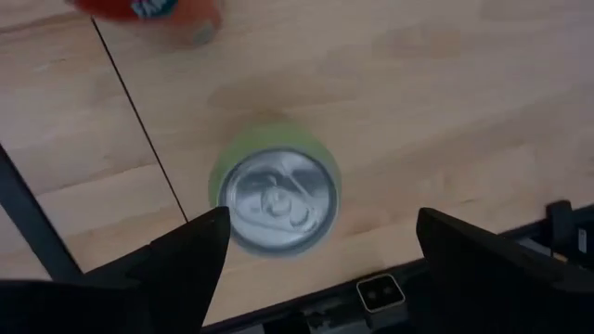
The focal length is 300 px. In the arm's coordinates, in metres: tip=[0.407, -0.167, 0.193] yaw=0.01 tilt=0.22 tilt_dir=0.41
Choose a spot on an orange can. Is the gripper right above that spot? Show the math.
Orange can: at (178, 21)
Spot straight below the gripper: (307, 194)
Offset right in the picture ≈ -0.053 m
Offset up in the picture ≈ 0.078 m
Picture right, in the arm's axes = (cos(yaw), sin(yaw)) = (cos(0.01), sin(0.01)) = (1.000, 0.010)
Picture up, in the arm's axes = (-sin(yaw), cos(yaw)) = (-0.010, 1.000)
Move = offset right × picture right + offset up × picture up = -0.053 × (1.000, 0.010) + 0.078 × (-0.010, 1.000) = (-0.054, 0.077) m
Target = tip + move = (0.407, -0.167) + (-0.054, 0.077) = (0.353, -0.090) m
Length of the move = √((-0.054)² + 0.077²) = 0.094 m
Lined up (within 0.02 m)? 0.094 ≥ 0.02, so no
